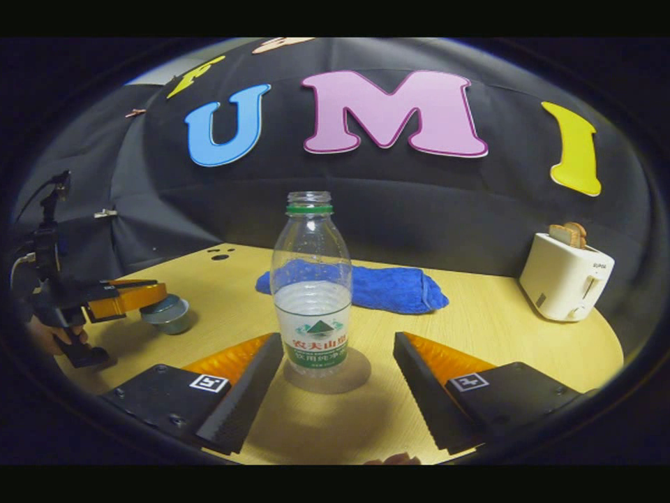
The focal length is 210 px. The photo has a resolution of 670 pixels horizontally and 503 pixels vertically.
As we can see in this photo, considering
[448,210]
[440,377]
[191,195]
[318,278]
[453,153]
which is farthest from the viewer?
[191,195]

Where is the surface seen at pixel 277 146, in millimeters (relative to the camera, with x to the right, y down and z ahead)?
(-139, -294, 437)

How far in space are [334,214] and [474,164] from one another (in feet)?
1.17

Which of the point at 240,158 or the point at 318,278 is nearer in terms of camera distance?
the point at 318,278

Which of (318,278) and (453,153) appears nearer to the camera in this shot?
(318,278)

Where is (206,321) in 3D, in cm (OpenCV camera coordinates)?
(-21.2, 12.4, 27.9)

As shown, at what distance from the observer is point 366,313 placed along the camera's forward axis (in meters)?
0.32

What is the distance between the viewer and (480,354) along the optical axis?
187 millimetres

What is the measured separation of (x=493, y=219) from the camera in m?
0.36

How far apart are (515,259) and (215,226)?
0.94m

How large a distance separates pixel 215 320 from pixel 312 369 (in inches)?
8.03

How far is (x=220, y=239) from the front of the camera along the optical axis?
706 mm

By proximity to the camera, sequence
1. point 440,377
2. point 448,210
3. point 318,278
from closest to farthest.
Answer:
point 440,377 < point 318,278 < point 448,210

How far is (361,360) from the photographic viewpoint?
0.21 metres

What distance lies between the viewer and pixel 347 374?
0.622 feet

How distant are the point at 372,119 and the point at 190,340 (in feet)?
1.80

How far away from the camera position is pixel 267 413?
0.420ft

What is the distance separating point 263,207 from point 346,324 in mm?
490

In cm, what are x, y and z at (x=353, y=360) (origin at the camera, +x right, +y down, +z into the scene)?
(2.1, 14.2, 21.4)

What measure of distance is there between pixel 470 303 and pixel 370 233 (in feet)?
0.96

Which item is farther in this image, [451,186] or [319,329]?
[451,186]

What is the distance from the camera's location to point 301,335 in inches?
6.37

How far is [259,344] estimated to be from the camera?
0.12 metres
